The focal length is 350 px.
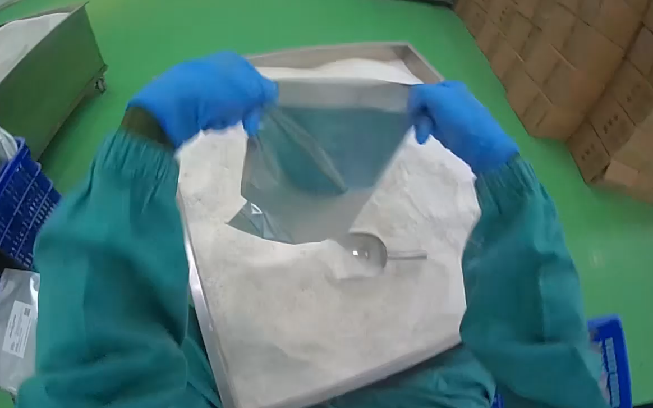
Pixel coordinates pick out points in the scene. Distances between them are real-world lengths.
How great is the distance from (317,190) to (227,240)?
0.29 m

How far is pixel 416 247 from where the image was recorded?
0.68 metres

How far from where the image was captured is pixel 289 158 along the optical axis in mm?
343

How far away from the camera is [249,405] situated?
455 mm

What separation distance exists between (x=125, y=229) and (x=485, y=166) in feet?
0.98

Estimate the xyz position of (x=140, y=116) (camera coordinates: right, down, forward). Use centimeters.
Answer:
(-11.7, -6.1, 19.6)

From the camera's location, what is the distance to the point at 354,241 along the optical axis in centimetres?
67.3

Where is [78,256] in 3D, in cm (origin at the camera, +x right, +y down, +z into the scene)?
(-15.1, 2.7, 17.0)

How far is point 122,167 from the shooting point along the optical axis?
0.18 metres

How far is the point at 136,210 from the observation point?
0.640 ft

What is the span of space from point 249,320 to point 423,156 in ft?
1.47

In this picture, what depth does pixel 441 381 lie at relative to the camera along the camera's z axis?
49.3cm

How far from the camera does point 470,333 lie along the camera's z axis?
304 millimetres

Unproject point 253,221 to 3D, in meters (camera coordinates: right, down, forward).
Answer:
(-0.101, 0.023, 0.470)

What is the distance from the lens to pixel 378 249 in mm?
674
